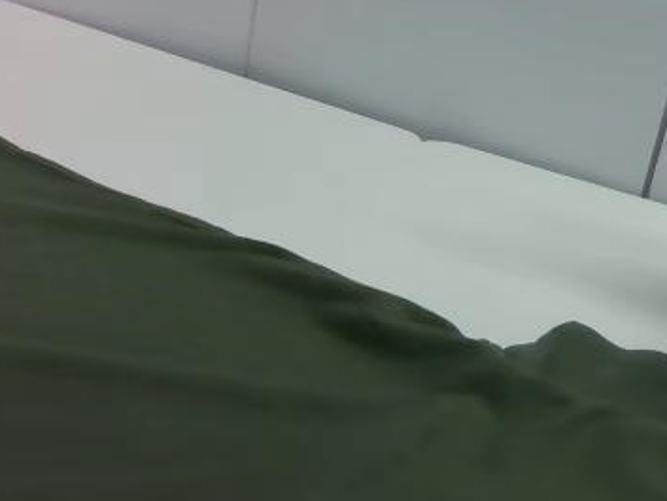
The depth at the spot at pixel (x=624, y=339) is 61.3 cm.
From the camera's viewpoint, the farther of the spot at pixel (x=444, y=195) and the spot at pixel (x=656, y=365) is the spot at pixel (x=444, y=195).
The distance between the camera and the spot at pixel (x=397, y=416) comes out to 49.2 cm.
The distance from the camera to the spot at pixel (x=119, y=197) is 68.8 cm.
